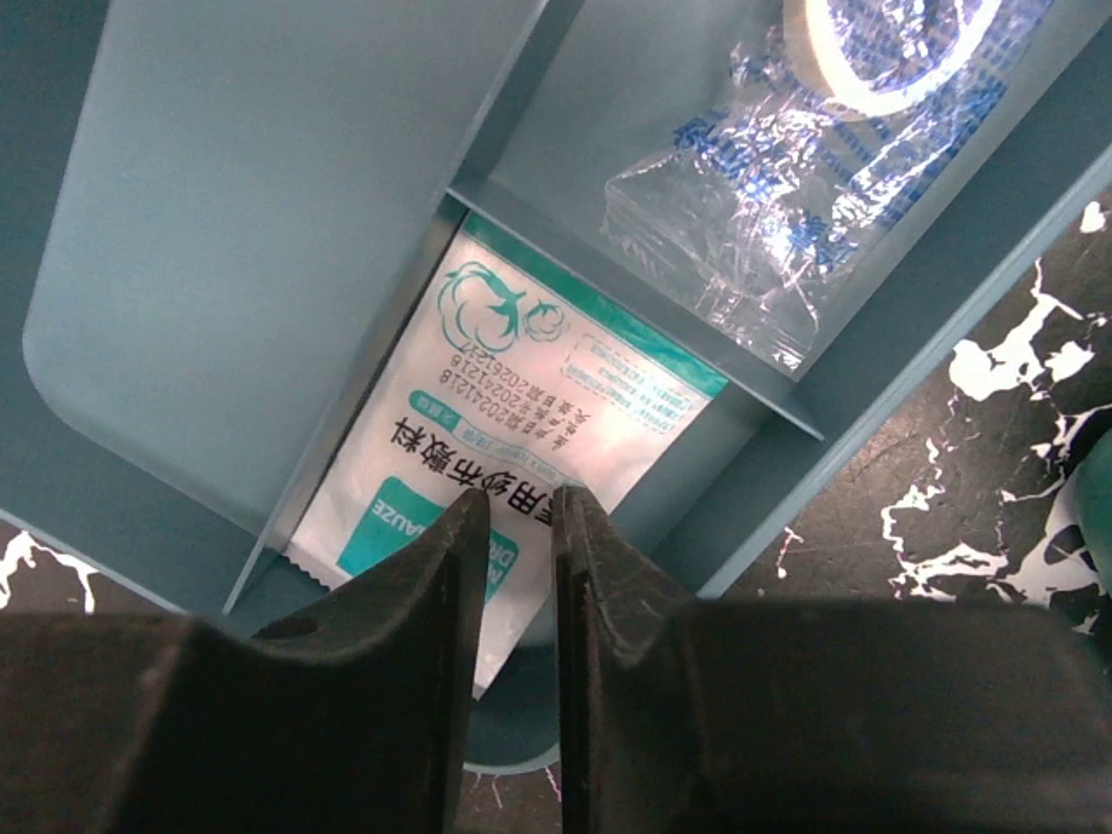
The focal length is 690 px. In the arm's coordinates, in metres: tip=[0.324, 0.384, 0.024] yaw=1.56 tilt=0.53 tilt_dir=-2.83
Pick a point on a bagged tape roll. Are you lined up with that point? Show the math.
Bagged tape roll: pixel (874, 56)
Spot straight below the gripper: (520, 500)
Error right in the image: about 0.055 m
Error up in the image: about 0.085 m
Image right, in the arm's axes = (cos(yaw), sin(yaw)) = (cos(1.56), sin(1.56)) = (0.011, 1.000)
Image up, in the arm's axes = (-sin(yaw), cos(yaw)) = (-1.000, 0.011)
Move = error right * image right + error up * image up = 0.055 * (0.011, 1.000) + 0.085 * (-1.000, 0.011) = (-0.084, 0.056) m
Goal = tip + move = (0.324, 0.384) + (-0.084, 0.056) = (0.240, 0.440) m
Length of the move = sqrt((-0.084)^2 + 0.056^2) = 0.101 m
Lined up (within 0.02 m)? 0.101 >= 0.02, so no
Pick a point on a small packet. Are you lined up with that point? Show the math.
Small packet: pixel (523, 386)
Spot straight below the gripper: (520, 500)
Error right in the image: about 0.001 m
Error up in the image: about 0.025 m
Image right, in the arm's axes = (cos(yaw), sin(yaw)) = (cos(1.56), sin(1.56)) = (0.011, 1.000)
Image up, in the arm's axes = (-sin(yaw), cos(yaw)) = (-1.000, 0.011)
Move = error right * image right + error up * image up = 0.001 * (0.011, 1.000) + 0.025 * (-1.000, 0.011) = (-0.025, 0.001) m
Goal = tip + move = (0.324, 0.384) + (-0.025, 0.001) = (0.299, 0.385) m
Length of the move = sqrt((-0.025)^2 + 0.001^2) = 0.025 m
Lined up (within 0.02 m)? 0.025 >= 0.02, so no
